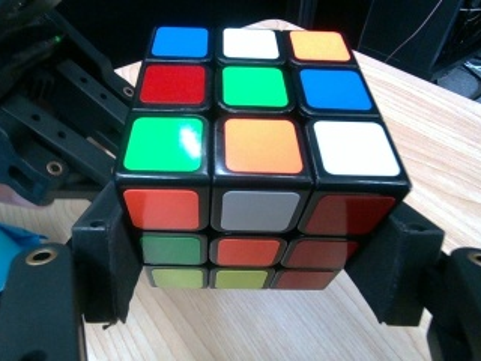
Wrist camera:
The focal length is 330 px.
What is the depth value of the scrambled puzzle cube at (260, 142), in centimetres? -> 5.9cm
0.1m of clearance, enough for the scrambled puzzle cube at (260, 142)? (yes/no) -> yes
